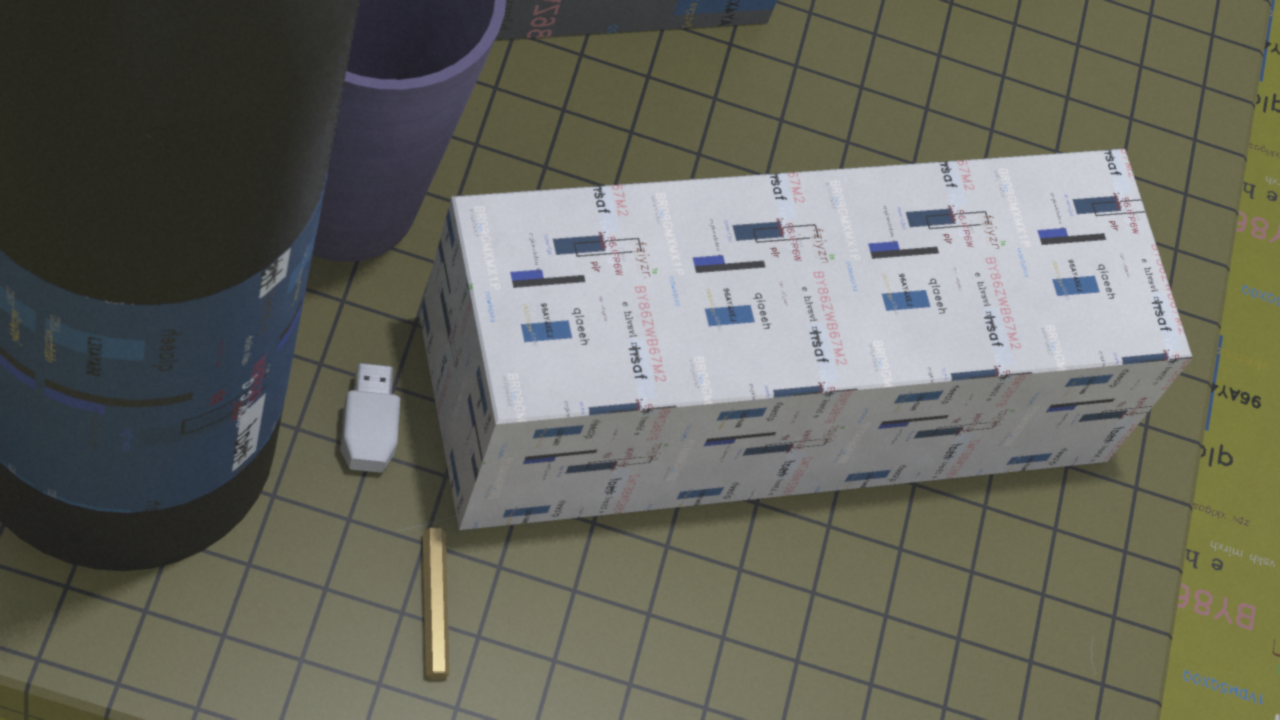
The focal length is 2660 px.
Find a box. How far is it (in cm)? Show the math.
Location: (792, 333)
Edge pixels: (429, 366), (1169, 288)
Span in pixels = √((1169 - 429)² + (366 - 288)²) = 744 px
True span ≈ 21.6 cm
Distance from the camera = focal length · true span / span in pixels = 2660 · 21.6 / 744 = 77.2 cm
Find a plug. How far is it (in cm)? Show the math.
Location: (370, 419)
Edge pixels: (367, 470), (375, 365)
Span in pixels = √((375 - 367)² + (470 - 365)²) = 105 px
True span ≈ 3.2 cm
Distance from the camera = focal length · true span / span in pixels = 2660 · 3.2 / 105 = 81.1 cm
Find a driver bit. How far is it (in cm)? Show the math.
Location: (436, 603)
Edge pixels: (433, 527), (437, 678)
Span in pixels = √((437 - 433)² + (678 - 527)²) = 151 px
True span ≈ 4.5 cm
Distance from the camera = focal length · true span / span in pixels = 2660 · 4.5 / 151 = 79.3 cm
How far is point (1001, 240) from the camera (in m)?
0.77
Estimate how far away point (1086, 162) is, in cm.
78.4
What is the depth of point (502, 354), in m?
0.71
